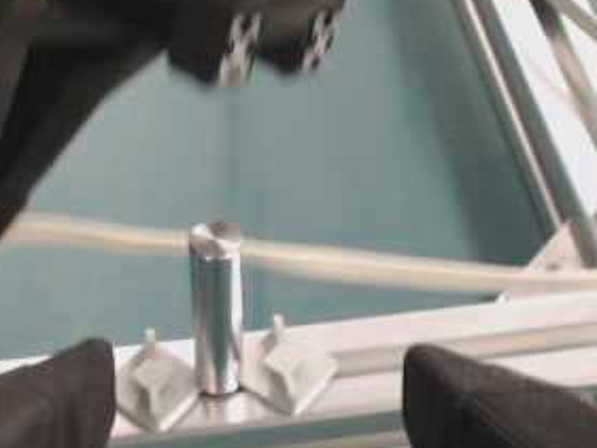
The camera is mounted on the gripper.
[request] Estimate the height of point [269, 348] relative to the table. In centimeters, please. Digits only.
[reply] 3
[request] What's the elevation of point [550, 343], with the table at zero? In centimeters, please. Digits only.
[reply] 2
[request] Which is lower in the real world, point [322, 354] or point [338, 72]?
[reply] point [338, 72]
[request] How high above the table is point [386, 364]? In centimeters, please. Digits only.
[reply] 3
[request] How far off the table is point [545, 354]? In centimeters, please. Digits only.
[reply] 2
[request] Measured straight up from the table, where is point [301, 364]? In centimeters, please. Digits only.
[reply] 3
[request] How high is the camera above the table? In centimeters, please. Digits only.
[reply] 30
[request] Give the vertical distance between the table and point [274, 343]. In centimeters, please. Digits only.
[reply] 3
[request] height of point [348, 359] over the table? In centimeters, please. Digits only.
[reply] 3
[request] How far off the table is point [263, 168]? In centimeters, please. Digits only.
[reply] 0
